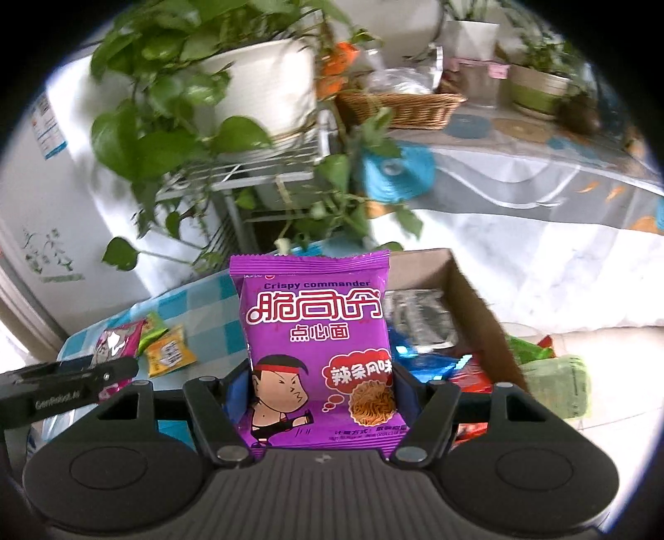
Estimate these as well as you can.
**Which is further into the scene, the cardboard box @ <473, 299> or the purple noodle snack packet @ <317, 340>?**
cardboard box

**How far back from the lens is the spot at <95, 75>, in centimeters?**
25.9

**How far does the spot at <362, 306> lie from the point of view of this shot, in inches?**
5.2

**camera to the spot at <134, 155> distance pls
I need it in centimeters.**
23.7

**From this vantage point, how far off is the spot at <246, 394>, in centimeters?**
11.4

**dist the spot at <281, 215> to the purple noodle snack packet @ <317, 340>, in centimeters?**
53.7

